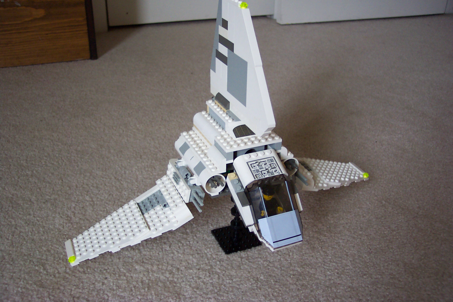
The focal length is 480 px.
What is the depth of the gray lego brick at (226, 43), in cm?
50.1
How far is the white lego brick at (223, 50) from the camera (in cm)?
51.4
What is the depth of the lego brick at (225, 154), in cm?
49.6
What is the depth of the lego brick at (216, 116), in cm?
53.4
